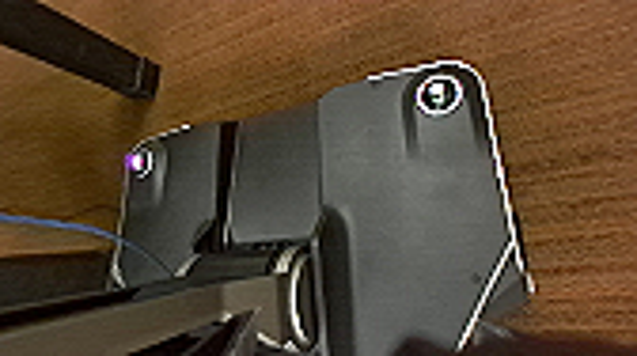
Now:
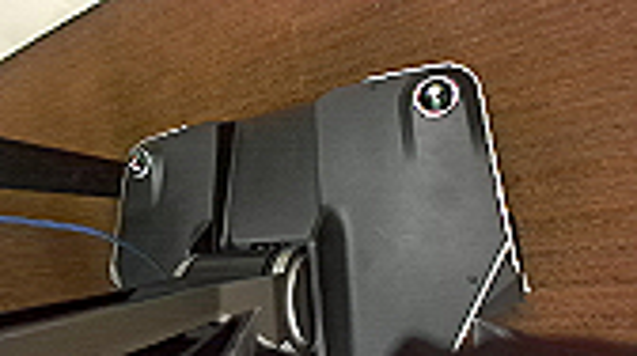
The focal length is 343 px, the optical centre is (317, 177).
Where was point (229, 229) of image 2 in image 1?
[232, 228]
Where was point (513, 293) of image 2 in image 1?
[517, 293]
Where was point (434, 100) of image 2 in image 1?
[437, 99]
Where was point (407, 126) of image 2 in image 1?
[411, 125]
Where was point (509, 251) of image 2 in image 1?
[513, 251]
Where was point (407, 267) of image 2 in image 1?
[410, 266]
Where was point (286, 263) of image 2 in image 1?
[289, 262]
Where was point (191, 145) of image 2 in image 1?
[194, 144]
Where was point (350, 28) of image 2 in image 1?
[353, 27]
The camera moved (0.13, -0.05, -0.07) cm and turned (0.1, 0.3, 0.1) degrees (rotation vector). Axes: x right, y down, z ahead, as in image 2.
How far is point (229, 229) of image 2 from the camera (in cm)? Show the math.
Match in image 1: (232, 228)
Lens distortion: small
With the camera's turn undone = (232, 228) rotated by (-0.1, -0.3, -0.1) degrees = (230, 229)
Shift in x = 230 - 229 = 1 px, too small to triangulate
Estimated depth ≈ 57.1 cm
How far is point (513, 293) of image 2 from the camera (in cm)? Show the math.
Match in image 1: (517, 293)
Lens distortion: small
With the camera's turn undone = (517, 293) rotated by (-0.1, -0.3, -0.1) degrees = (515, 293)
Shift in x = 515 - 513 = 2 px, too small to triangulate
Estimated depth ≈ 39.4 cm
